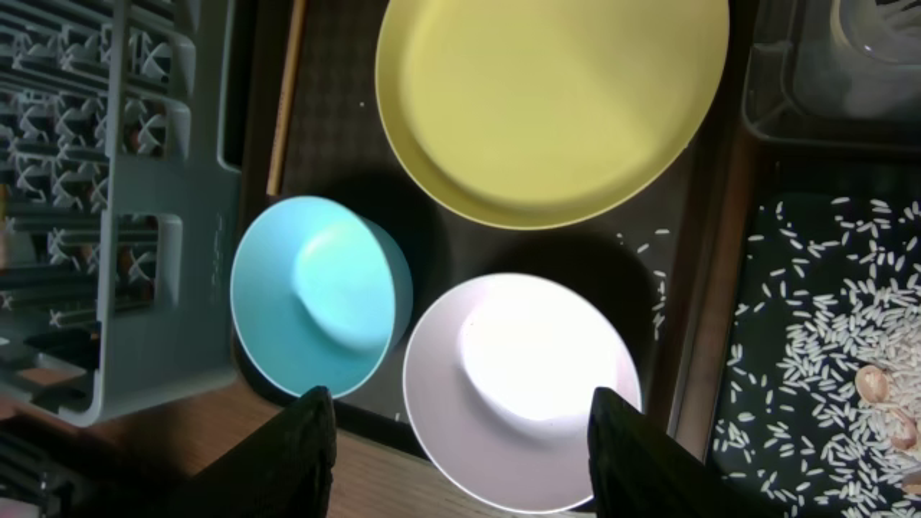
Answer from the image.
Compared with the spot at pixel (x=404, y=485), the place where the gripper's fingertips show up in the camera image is higher.
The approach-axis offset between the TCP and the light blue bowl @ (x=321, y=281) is 21.5 cm.
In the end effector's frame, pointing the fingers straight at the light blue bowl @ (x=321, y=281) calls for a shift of 9.5 cm left and 7.9 cm down.
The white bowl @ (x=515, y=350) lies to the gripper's right.
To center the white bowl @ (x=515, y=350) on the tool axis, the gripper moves 3.3 cm right and 9.1 cm down.
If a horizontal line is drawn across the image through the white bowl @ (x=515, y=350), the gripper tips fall below it.
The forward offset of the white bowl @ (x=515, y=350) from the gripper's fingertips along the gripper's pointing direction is 15.2 cm.
